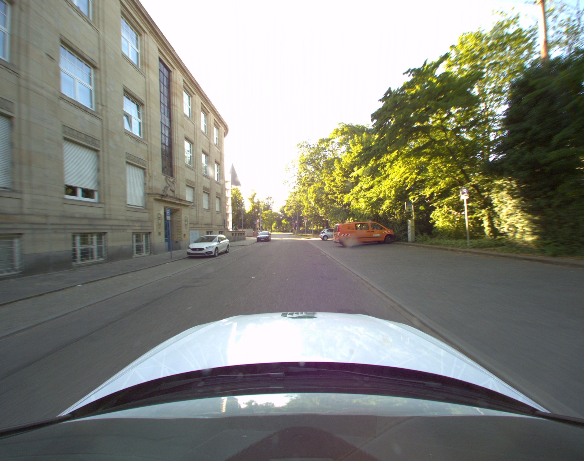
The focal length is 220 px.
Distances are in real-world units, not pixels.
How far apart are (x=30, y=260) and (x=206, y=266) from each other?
599cm

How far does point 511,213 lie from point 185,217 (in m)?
20.8

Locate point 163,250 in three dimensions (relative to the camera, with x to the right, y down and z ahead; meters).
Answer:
(-9.43, 1.48, 15.53)

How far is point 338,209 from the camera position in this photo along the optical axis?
1053 inches

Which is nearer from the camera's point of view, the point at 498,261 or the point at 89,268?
the point at 498,261

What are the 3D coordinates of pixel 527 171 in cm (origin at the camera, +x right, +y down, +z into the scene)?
(821, -202, 777)

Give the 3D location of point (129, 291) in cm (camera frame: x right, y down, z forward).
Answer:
(-488, 180, 641)

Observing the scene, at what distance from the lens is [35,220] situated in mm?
8267

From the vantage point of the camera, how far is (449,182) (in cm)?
1288

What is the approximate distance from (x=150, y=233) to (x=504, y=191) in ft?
62.6

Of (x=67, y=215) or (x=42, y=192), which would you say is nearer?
(x=42, y=192)

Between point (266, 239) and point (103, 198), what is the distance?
20.6 meters

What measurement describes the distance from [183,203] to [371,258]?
15.3 m

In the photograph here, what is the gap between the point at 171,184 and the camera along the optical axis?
1700 centimetres

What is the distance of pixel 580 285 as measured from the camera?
4602 mm

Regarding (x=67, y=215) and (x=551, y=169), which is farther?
(x=67, y=215)

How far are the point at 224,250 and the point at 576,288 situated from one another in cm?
1599

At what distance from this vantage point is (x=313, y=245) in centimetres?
2201

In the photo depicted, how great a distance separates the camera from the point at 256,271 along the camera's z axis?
27.5 ft

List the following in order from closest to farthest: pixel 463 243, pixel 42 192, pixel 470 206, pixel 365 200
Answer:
pixel 42 192 < pixel 463 243 < pixel 470 206 < pixel 365 200

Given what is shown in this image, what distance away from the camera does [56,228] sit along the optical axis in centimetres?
889

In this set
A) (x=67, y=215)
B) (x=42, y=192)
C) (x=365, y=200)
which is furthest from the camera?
(x=365, y=200)

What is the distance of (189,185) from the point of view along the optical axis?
65.9ft
